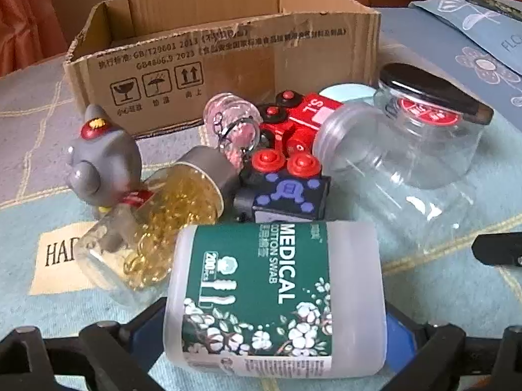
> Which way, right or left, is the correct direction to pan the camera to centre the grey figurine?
left
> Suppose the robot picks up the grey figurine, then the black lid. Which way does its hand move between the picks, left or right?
right
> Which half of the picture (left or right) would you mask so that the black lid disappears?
right
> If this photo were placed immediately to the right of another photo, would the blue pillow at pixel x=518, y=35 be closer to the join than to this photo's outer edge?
no
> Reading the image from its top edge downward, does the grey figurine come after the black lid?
yes
